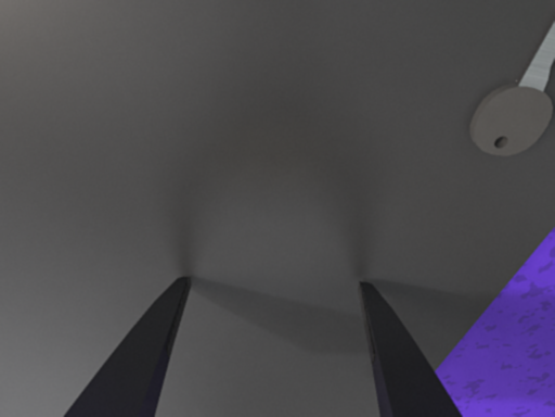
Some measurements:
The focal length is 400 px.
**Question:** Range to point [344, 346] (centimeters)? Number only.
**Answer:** 18.5

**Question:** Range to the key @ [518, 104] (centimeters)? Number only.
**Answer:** 11.5

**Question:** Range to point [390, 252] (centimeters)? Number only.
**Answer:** 15.2

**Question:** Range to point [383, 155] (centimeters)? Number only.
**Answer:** 12.8

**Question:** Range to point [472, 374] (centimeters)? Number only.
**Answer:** 20.1

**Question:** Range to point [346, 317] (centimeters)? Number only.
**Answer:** 17.3

